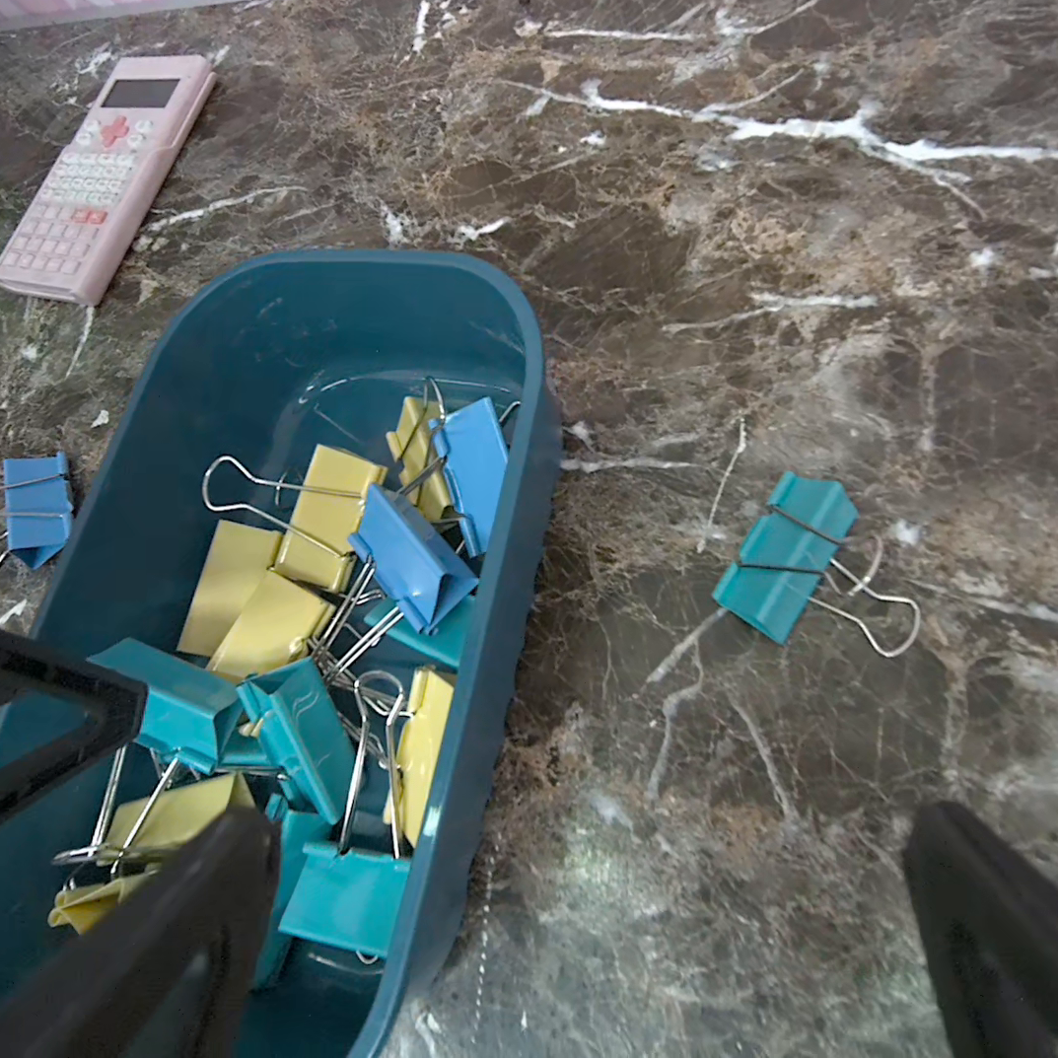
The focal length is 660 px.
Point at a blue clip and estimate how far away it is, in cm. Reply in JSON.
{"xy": [427, 579], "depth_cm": 22.7}
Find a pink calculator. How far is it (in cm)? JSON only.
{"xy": [79, 226], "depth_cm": 38.4}
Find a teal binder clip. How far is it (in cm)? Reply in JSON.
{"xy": [190, 715], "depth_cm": 22.7}
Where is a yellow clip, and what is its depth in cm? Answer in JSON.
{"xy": [244, 546], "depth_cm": 27.2}
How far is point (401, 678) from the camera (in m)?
0.244
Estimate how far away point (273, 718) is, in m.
0.221
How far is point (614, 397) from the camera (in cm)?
27.4
